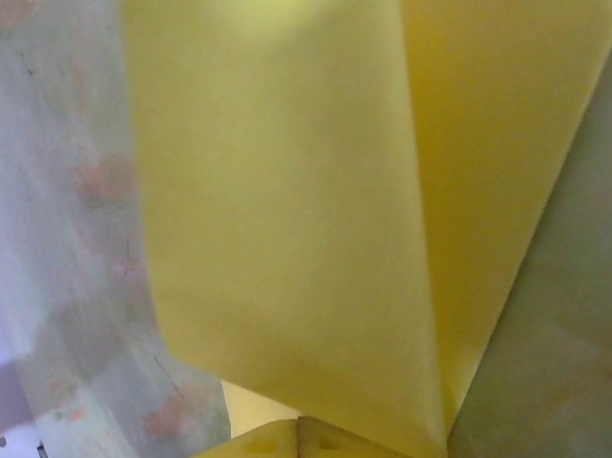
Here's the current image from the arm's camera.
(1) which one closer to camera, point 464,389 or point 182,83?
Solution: point 464,389
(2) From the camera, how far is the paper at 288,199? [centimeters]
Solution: approximately 7.9 cm
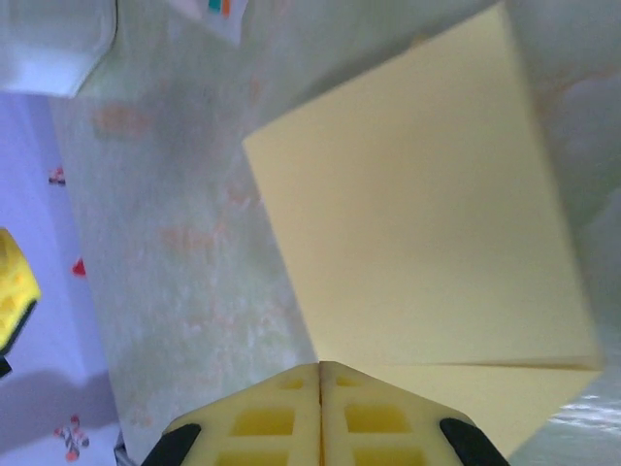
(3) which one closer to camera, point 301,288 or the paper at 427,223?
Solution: the paper at 427,223
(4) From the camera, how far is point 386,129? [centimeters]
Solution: approximately 11.7 cm
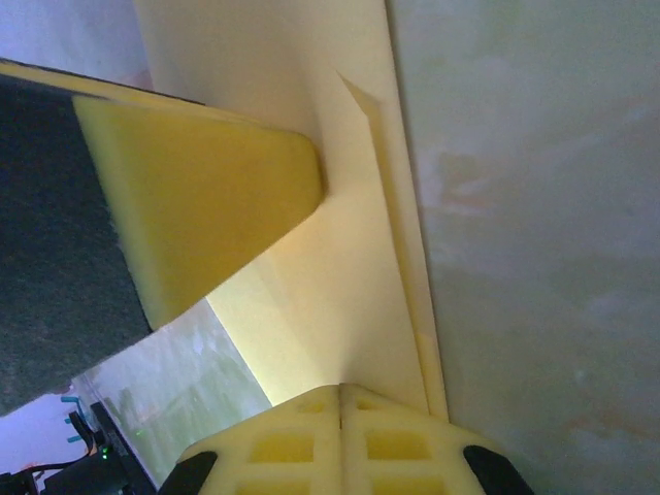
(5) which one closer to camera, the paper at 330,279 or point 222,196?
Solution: point 222,196
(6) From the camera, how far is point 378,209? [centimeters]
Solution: approximately 7.3 cm
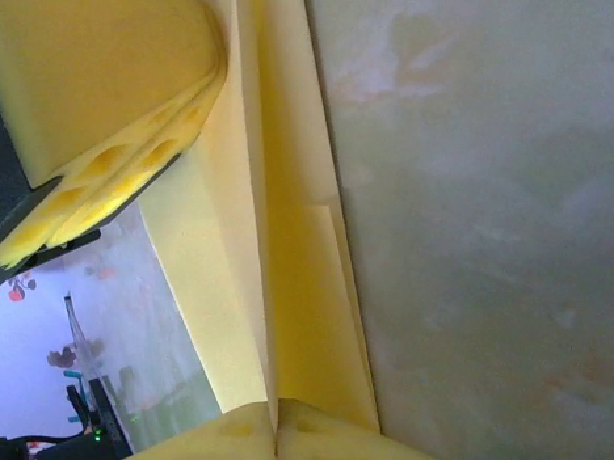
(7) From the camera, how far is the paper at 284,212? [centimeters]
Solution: approximately 8.5 cm
